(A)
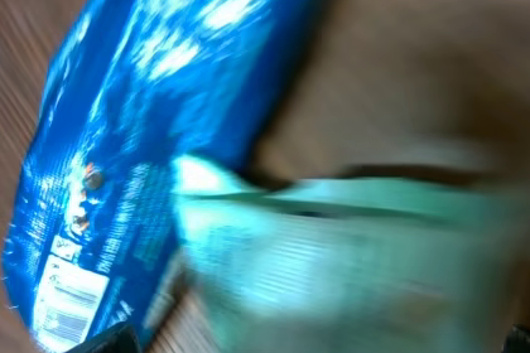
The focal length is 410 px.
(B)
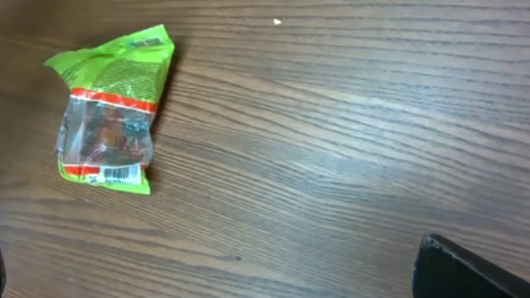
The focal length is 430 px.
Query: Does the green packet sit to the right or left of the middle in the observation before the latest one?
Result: Right.
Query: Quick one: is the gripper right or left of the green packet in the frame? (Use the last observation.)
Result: Right.
